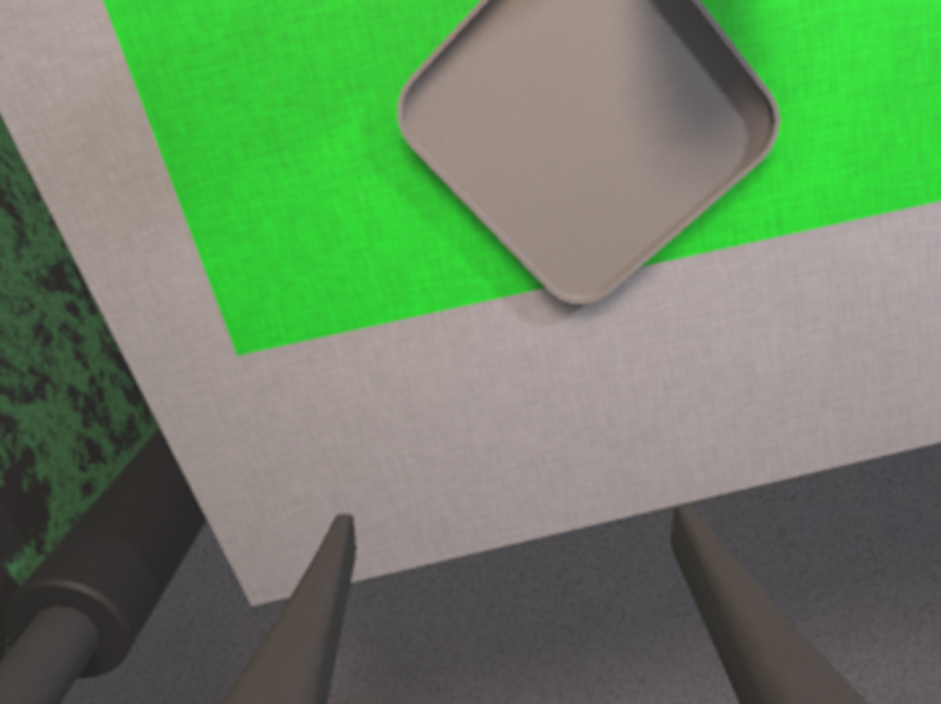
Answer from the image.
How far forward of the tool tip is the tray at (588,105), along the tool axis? around 30.5 centimetres
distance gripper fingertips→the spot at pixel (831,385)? around 38.8 centimetres
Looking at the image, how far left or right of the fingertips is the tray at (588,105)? 6.1 centimetres to the right
